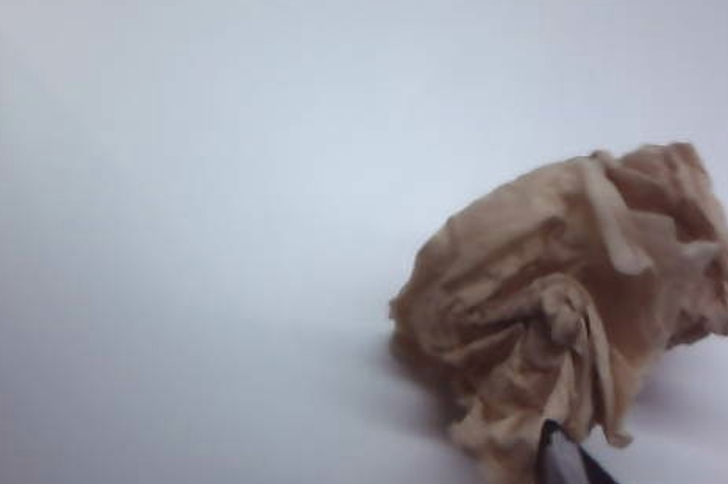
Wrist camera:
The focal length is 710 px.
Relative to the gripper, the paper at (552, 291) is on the right.
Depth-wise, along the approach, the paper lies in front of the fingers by 2.6 centimetres.
